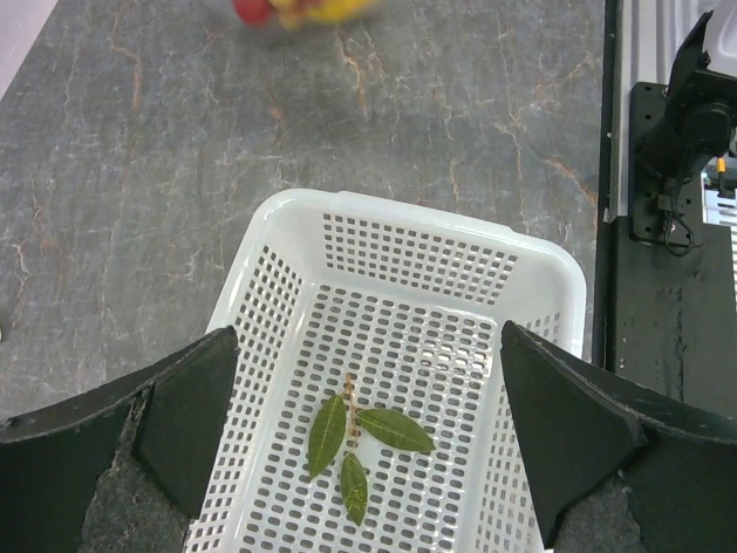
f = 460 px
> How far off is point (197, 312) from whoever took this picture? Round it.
Approximately 45 centimetres.
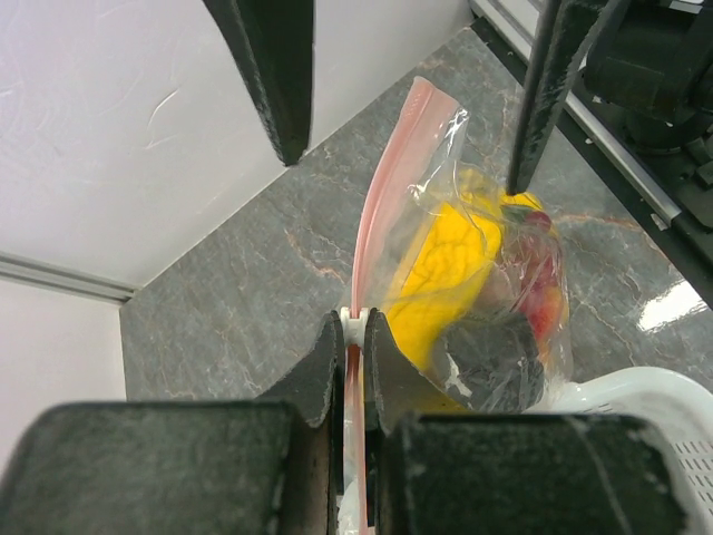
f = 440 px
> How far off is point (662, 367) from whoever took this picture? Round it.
Approximately 34 centimetres.
